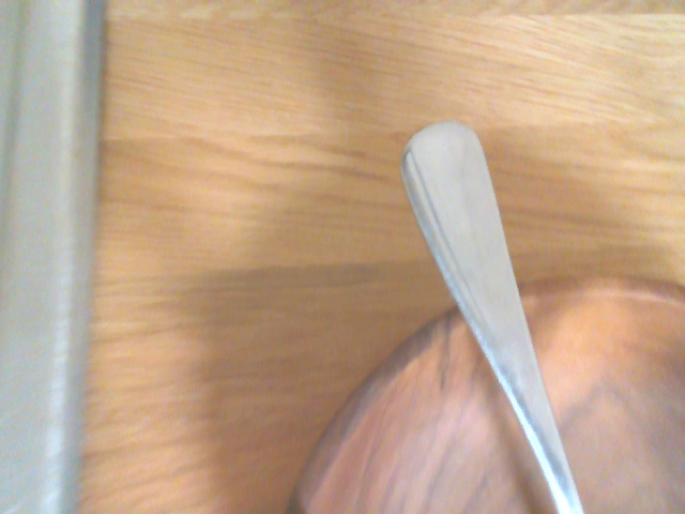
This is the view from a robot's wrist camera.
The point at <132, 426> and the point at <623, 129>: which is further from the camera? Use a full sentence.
Of the point at <132, 426> and the point at <623, 129>, the one sitting further away is the point at <623, 129>.
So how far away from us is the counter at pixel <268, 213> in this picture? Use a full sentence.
Seen from the camera, the counter at pixel <268, 213> lies at a depth of 0.241 m.
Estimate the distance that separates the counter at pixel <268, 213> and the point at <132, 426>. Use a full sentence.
The estimated distance from the point at <132, 426> to the counter at pixel <268, 213> is 0.087 m.
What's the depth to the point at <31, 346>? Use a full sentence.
Measured from the camera, the point at <31, 346> is 0.217 m away.
